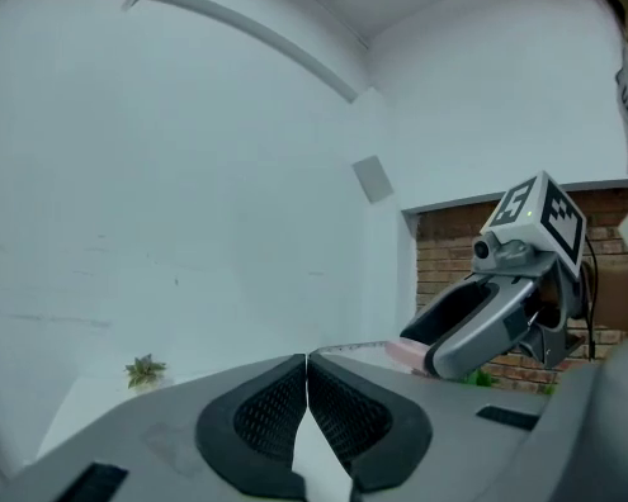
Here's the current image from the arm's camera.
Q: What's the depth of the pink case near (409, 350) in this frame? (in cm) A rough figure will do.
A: 12 centimeters
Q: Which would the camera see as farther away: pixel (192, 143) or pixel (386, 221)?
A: pixel (386, 221)
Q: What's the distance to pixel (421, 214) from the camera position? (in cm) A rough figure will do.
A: 96 centimeters
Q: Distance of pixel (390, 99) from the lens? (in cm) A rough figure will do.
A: 99 centimeters
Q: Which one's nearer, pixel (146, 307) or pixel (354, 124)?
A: pixel (146, 307)
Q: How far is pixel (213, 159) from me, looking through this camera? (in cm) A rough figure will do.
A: 48 centimeters
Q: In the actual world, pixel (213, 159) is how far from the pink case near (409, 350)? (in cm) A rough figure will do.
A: 60 centimeters
